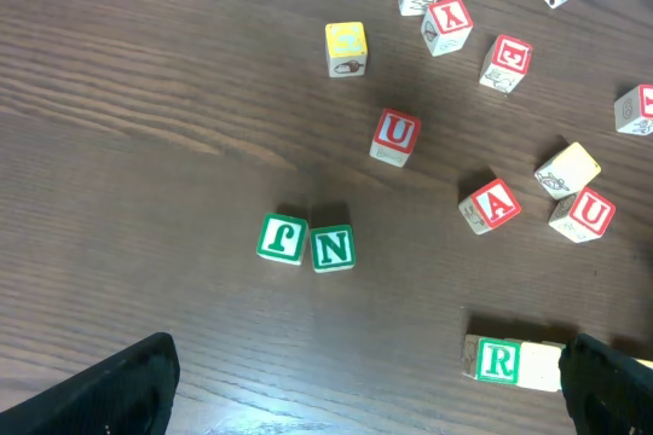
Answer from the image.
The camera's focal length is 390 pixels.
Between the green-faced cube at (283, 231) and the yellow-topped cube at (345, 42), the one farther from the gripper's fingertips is the yellow-topped cube.
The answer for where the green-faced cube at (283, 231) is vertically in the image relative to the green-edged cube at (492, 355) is up.
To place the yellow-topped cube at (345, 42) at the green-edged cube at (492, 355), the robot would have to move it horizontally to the right in the image.
